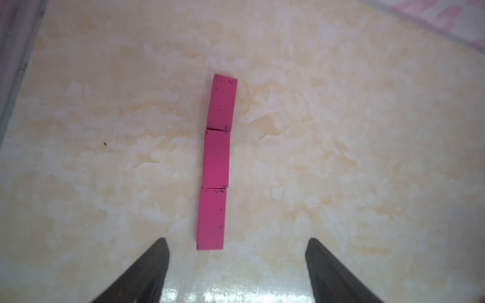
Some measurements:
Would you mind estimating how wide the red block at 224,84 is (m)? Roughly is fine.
0.03 m
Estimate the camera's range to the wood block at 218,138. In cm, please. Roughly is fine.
19 cm
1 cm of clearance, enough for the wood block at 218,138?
no
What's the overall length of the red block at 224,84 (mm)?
59 mm
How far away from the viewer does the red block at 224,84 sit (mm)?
196 mm
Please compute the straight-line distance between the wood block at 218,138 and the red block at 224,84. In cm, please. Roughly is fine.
6 cm
